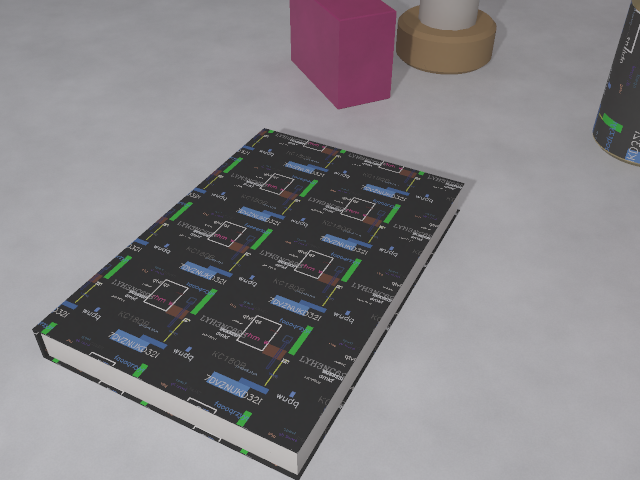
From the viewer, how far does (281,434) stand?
0.284 meters

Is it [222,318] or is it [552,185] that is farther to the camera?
[552,185]

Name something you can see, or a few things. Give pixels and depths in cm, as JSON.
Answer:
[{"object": "book", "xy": [259, 295], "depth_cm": 34.9}]

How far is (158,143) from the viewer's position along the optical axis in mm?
508

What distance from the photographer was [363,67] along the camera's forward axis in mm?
533

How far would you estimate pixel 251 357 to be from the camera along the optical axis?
31.7 centimetres

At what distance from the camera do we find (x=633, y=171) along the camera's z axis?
18.87 inches

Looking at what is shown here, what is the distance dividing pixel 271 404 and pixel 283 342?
37mm

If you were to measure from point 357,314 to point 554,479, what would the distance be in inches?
4.61

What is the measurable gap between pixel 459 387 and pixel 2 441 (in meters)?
0.218

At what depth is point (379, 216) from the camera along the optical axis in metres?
0.401

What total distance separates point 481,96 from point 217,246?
29.9 cm

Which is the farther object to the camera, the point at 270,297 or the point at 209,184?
the point at 209,184

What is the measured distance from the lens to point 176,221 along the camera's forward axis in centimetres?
39.7

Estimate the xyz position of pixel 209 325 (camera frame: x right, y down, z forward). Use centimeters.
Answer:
(-5.5, 4.3, 33.3)

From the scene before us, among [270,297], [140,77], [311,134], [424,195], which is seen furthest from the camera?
[140,77]

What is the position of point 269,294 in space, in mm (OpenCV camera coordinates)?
(-26, 29, 350)

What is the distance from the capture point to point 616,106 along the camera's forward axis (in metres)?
0.472
